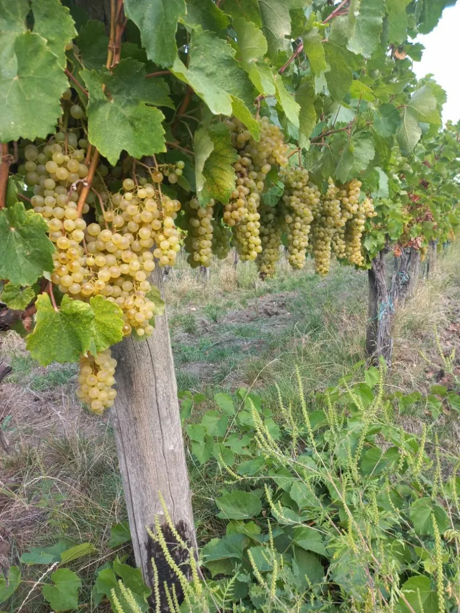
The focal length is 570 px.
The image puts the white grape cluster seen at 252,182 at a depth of 83 centimeters.
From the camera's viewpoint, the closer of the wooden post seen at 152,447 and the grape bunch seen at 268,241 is the wooden post.
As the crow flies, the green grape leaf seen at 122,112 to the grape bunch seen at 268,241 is 52 centimeters.
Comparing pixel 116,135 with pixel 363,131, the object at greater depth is pixel 363,131.
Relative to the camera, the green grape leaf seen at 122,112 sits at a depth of 66 centimeters.
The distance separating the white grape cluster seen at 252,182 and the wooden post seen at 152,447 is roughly 47 centimeters.
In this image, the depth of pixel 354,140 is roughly 99 centimeters.
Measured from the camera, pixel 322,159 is 103 centimeters away.
